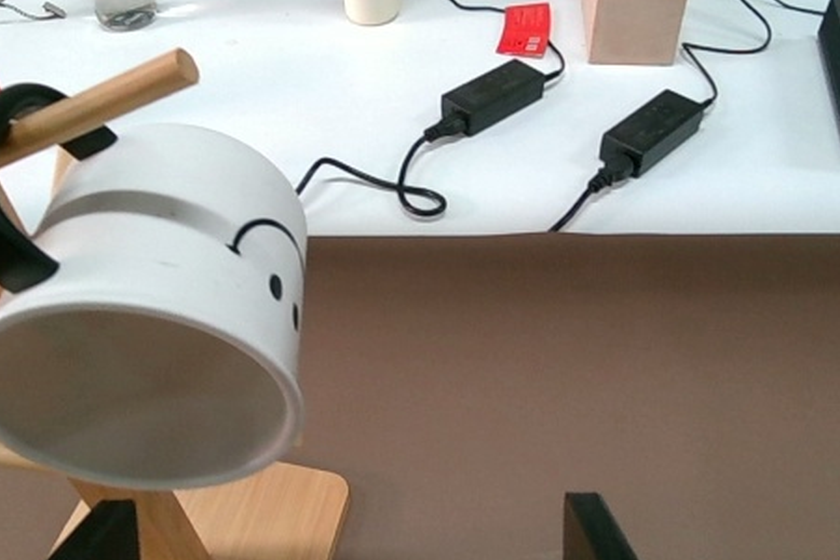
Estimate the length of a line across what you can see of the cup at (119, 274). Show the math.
Physical size ≈ 11.4 cm
Opposite edges: (115, 484), (122, 134)
Size in pixels = √((122 - 115)² + (484 - 134)²) = 350 px
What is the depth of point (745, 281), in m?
0.559
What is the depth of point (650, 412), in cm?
48.1
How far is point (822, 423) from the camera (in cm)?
46.8
